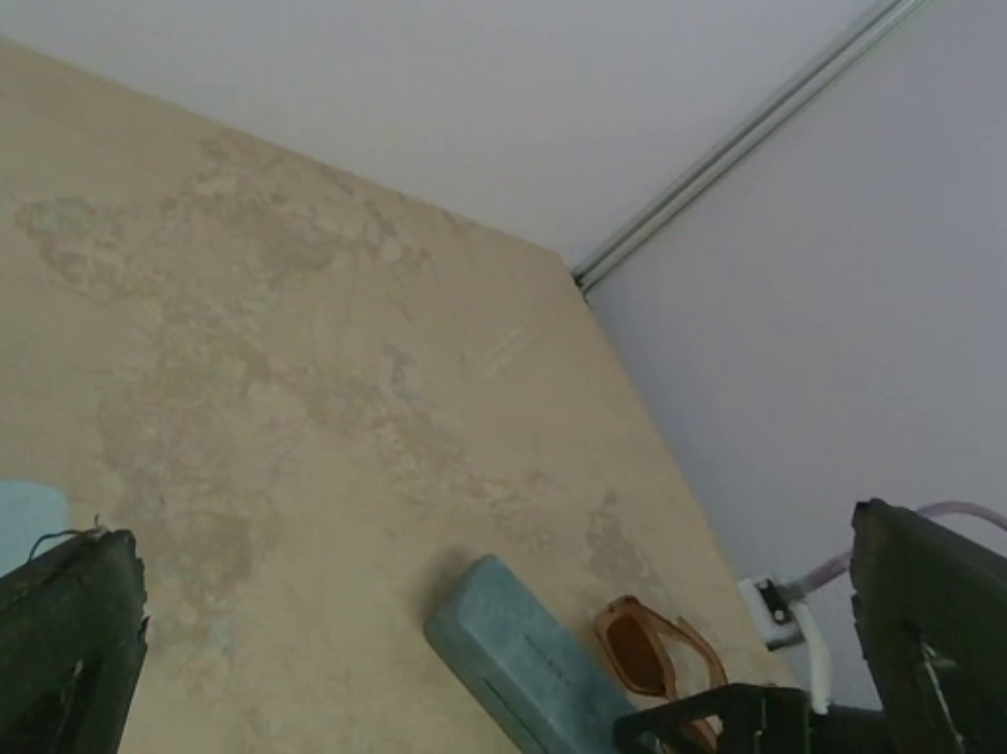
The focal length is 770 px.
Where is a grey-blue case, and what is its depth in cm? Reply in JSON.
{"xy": [519, 658], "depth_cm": 44.8}
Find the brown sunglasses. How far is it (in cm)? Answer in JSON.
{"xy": [656, 652], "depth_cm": 53.4}
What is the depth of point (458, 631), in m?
0.440
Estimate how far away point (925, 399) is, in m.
0.761
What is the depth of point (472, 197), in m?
0.861
